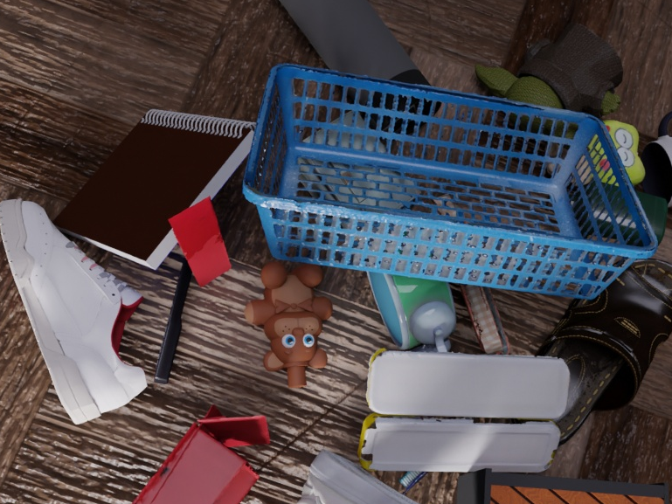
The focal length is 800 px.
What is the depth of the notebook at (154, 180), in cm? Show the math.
Endpoints: (55, 224), (253, 124)
True span ~ 22.6 cm
Apparent span = sqrt((253 - 55)**2 + (224 - 124)**2) = 222 px
Depth = focal length * true span / apparent span = 800 * 22.6 / 222 = 81.4 cm
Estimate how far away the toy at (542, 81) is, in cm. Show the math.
Endpoints: (492, 94), (608, 43)
True span ~ 15.1 cm
Apparent span = sqrt((608 - 492)**2 + (94 - 43)**2) = 127 px
Depth = focal length * true span / apparent span = 800 * 15.1 / 127 = 95.1 cm
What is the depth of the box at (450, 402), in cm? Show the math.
Endpoints: (366, 399), (568, 407)
True span ~ 19.9 cm
Apparent span = sqrt((568 - 366)**2 + (407 - 399)**2) = 202 px
Depth = focal length * true span / apparent span = 800 * 19.9 / 202 = 78.8 cm
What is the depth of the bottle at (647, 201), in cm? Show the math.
Endpoints: (574, 206), (667, 220)
True span ~ 10.8 cm
Apparent span = sqrt((667 - 574)**2 + (220 - 206)**2) = 94 px
Depth = focal length * true span / apparent span = 800 * 10.8 / 94 = 91.9 cm
